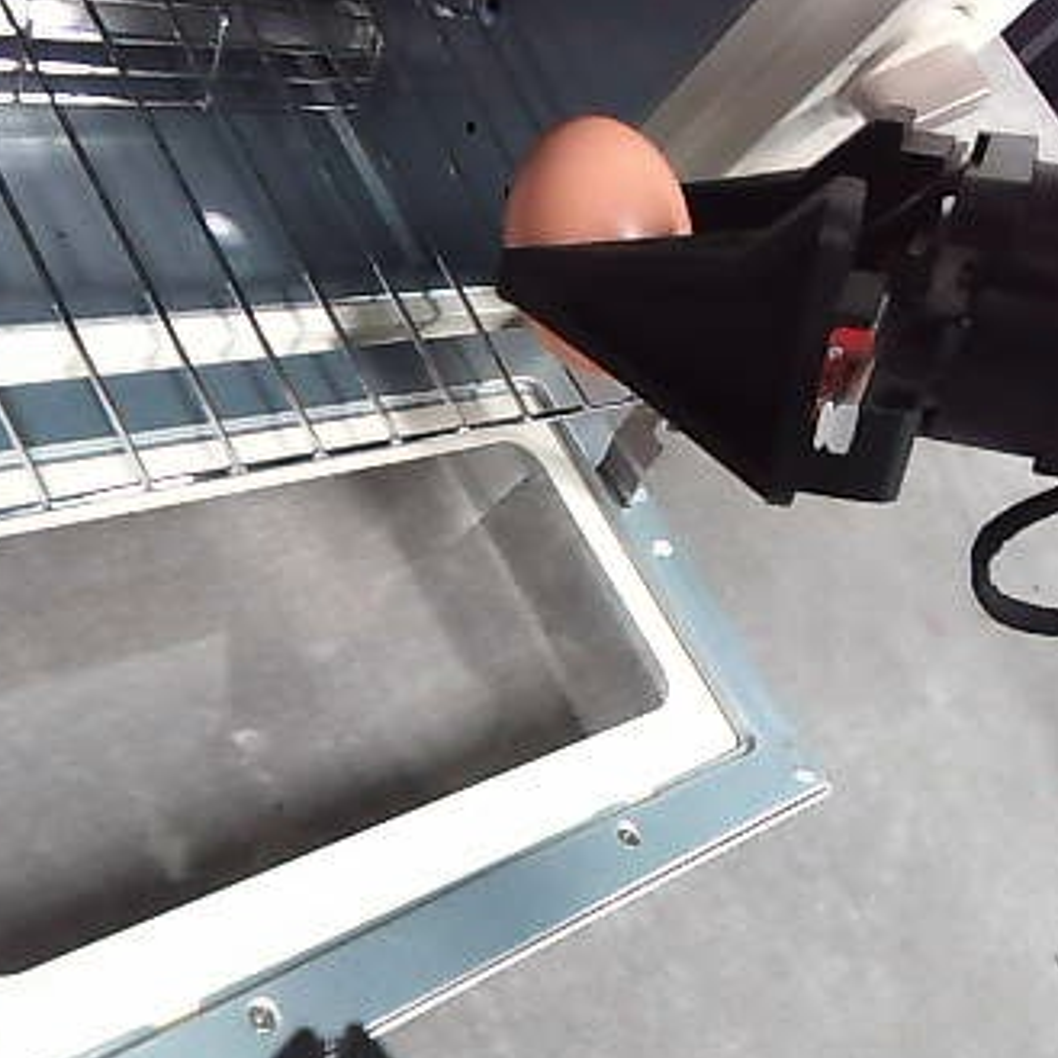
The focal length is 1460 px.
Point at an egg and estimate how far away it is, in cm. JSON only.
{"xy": [599, 181], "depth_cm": 33.7}
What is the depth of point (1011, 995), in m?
0.493
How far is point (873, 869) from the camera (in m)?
0.483
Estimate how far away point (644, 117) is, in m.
0.395
